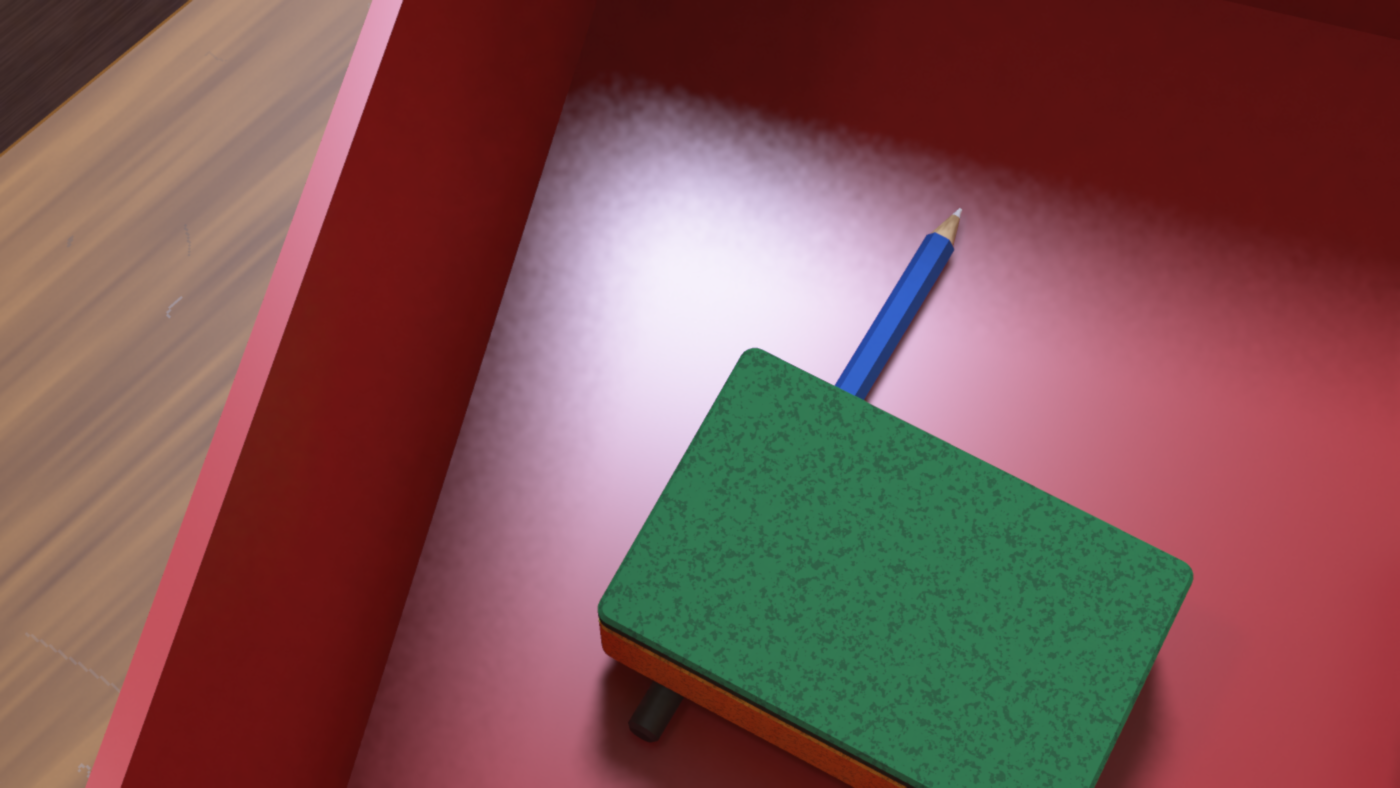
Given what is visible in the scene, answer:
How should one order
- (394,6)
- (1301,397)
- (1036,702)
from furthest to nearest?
(1301,397) → (1036,702) → (394,6)

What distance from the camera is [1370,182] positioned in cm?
55.1

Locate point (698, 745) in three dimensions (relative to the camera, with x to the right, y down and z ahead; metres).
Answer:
(0.000, 0.076, 0.491)

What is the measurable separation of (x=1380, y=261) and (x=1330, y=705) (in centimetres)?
11.2

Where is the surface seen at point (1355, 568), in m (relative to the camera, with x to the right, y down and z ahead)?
(0.147, 0.039, 0.511)

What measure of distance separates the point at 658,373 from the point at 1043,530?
0.340 feet

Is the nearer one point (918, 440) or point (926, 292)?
point (918, 440)

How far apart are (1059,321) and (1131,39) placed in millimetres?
81

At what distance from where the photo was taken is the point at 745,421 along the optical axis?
477mm

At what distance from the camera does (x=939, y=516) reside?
0.47m

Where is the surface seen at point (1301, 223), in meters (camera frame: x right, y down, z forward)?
(0.144, -0.041, 0.546)

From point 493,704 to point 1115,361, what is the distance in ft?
0.54

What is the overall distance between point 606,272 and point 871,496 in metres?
0.10

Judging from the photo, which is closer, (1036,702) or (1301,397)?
(1036,702)

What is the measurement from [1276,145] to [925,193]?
88 mm

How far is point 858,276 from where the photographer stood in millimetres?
537

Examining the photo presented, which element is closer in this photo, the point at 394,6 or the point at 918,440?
the point at 394,6

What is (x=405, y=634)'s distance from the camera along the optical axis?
499 mm

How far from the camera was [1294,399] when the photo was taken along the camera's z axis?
52.7 centimetres

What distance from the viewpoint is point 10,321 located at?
1.735 ft

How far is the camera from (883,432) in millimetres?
476

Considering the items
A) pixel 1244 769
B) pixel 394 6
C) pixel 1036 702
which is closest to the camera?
pixel 394 6

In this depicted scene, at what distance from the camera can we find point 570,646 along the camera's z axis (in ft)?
1.64
